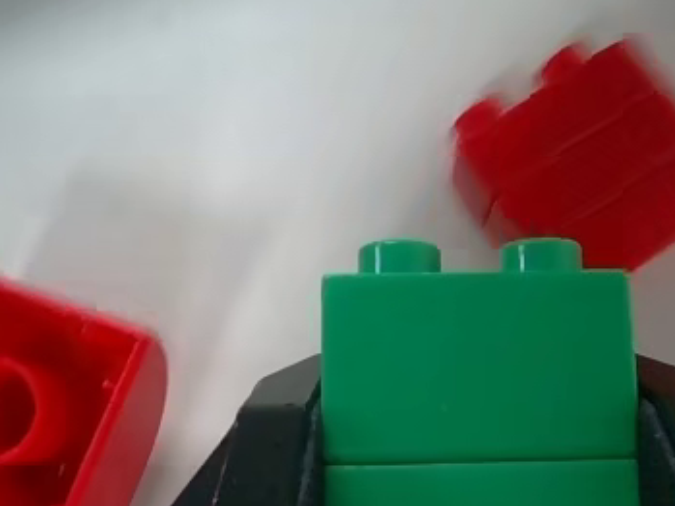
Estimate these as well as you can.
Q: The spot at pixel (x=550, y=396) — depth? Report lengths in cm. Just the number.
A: 7.7
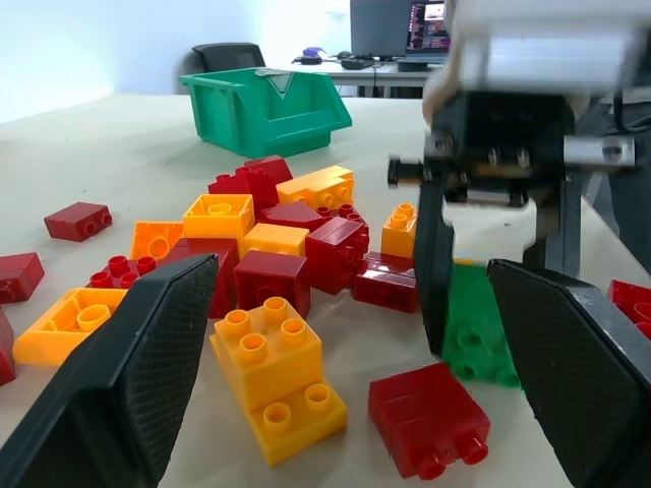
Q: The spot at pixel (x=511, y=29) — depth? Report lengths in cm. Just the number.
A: 10.0
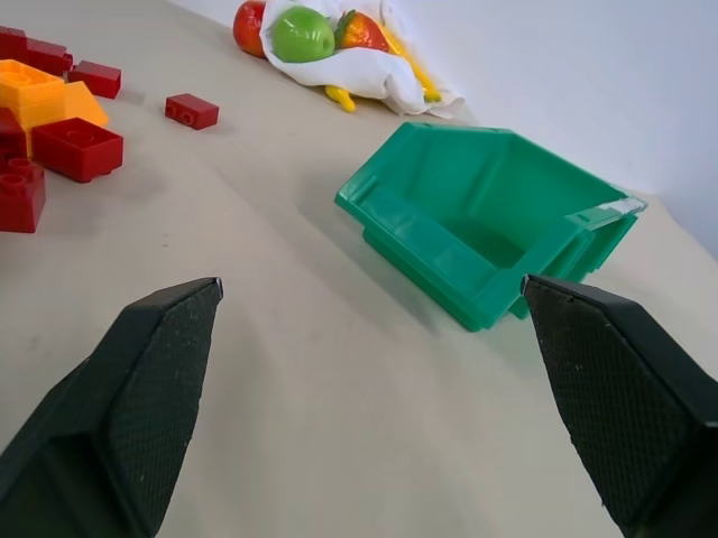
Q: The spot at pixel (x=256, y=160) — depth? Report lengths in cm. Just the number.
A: 32.8
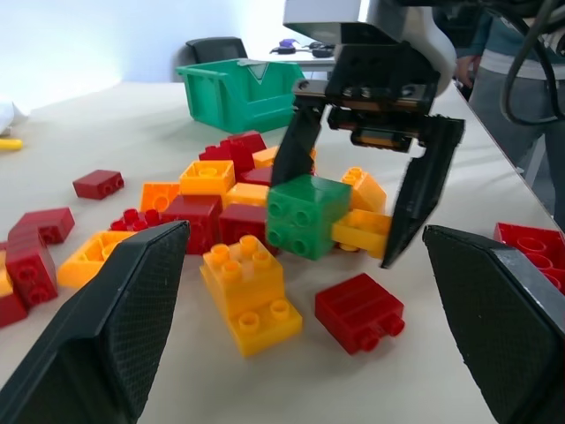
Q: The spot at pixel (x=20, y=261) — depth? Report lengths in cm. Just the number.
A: 17.3
